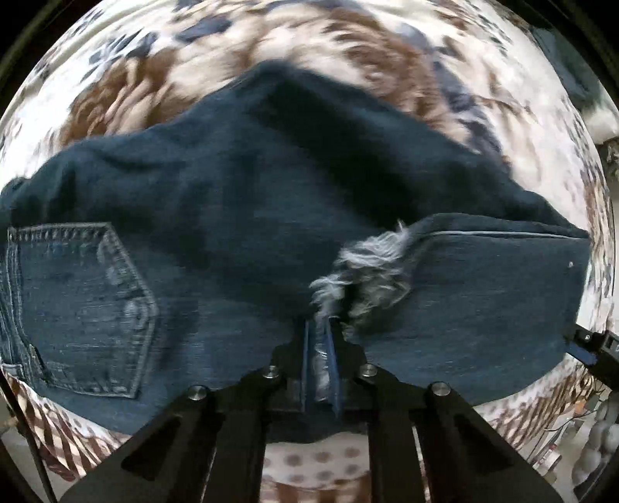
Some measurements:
From where the picture was taken, the surface at (x=242, y=132) is about 0.11 m away.
Going straight from the surface at (x=162, y=130) to the surface at (x=300, y=320) covers 0.14 m.
The real-world distance between the surface at (x=185, y=105) and the surface at (x=242, y=132) is approximately 0.06 m.
